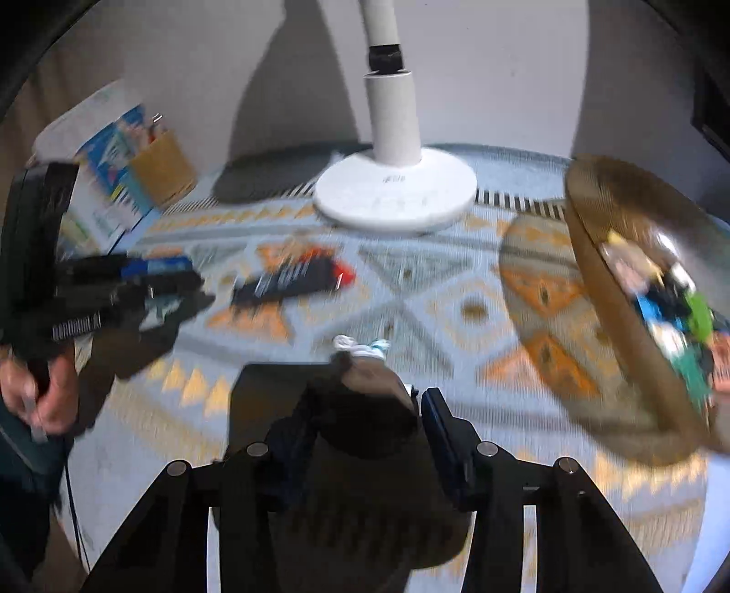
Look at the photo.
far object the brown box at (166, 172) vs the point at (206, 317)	brown box at (166, 172)
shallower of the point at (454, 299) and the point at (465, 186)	point at (454, 299)
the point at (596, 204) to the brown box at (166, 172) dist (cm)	53.8
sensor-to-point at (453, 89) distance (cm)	21.7
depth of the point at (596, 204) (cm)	11.4
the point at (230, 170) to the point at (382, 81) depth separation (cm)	19.5
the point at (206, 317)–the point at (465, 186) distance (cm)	25.0
